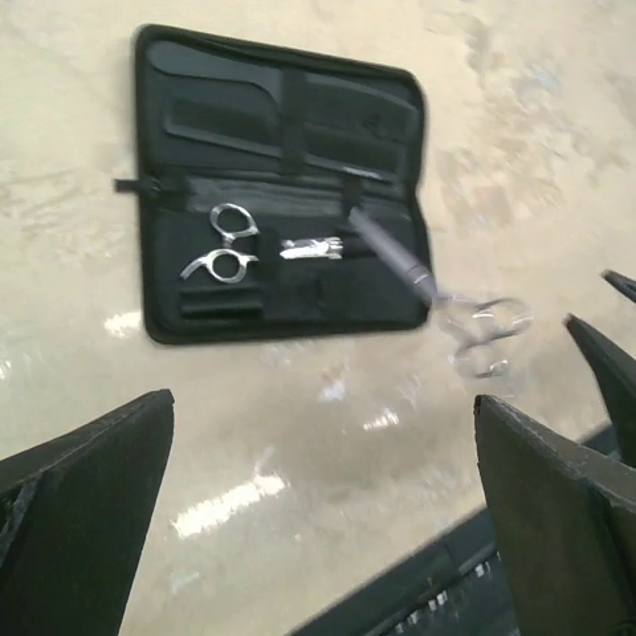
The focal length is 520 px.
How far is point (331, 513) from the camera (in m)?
0.376
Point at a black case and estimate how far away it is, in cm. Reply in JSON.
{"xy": [290, 135], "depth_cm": 38.1}
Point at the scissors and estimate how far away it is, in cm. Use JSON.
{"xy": [464, 317], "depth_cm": 44.7}
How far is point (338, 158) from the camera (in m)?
0.399
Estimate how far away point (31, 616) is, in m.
0.081
